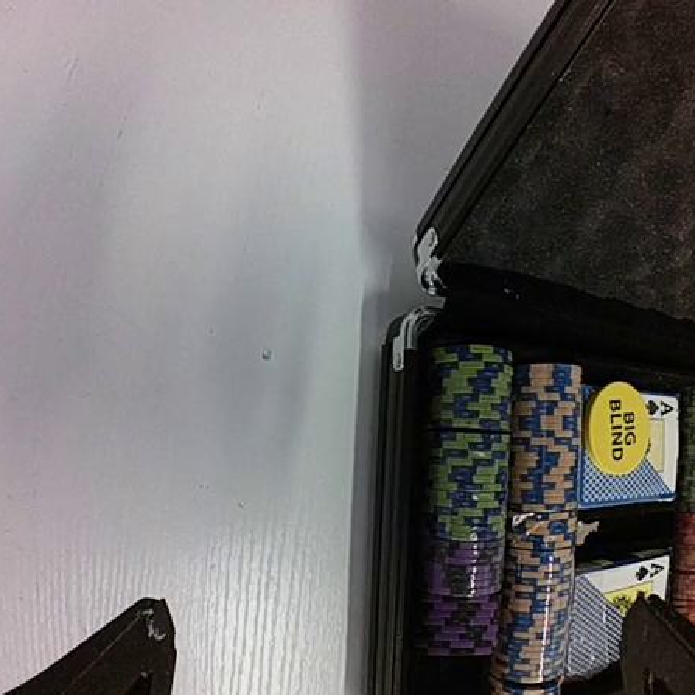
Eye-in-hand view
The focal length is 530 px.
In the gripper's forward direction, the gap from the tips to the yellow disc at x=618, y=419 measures 6.5 in.
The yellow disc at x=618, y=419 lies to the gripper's right.
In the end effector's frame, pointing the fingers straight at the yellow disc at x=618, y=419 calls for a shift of 4.6 in to the right and 2.0 in down.
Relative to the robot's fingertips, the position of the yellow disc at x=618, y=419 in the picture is higher.
